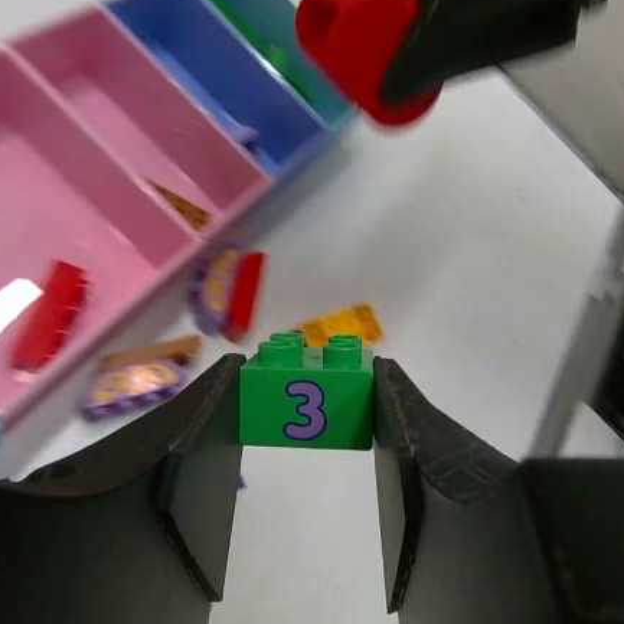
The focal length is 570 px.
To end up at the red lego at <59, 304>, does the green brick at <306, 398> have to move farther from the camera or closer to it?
farther
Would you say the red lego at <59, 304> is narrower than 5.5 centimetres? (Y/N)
Y.
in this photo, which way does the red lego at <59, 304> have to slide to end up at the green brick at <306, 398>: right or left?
right
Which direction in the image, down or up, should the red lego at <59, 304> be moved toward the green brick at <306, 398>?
down
